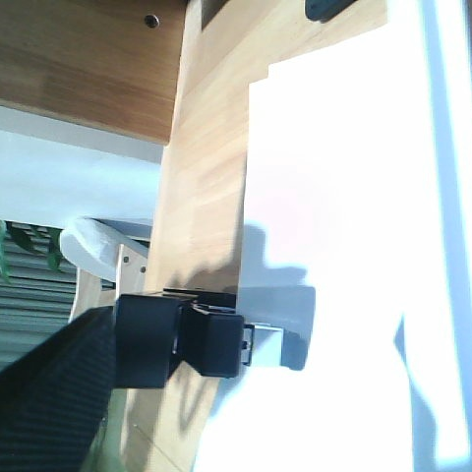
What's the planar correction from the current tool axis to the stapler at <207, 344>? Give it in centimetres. The gripper should go 1.9 cm left and 2.9 cm down.
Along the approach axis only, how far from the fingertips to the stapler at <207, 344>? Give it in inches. Around 1.6 in forward.
